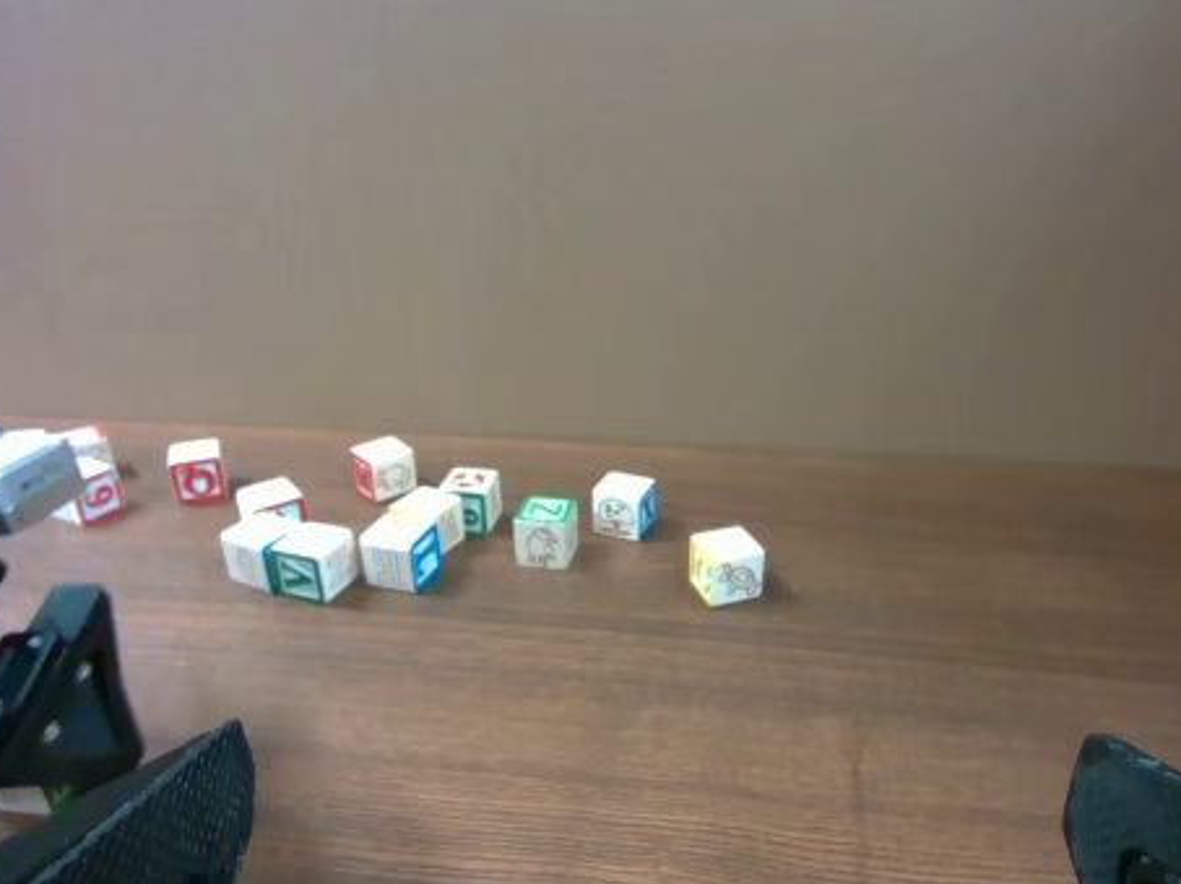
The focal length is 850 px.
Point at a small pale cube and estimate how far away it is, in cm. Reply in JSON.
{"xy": [729, 557], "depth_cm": 44.2}
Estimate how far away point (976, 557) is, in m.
0.501
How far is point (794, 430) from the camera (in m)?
0.631
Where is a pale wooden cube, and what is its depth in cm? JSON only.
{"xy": [625, 492], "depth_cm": 50.3}
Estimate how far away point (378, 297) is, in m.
0.607
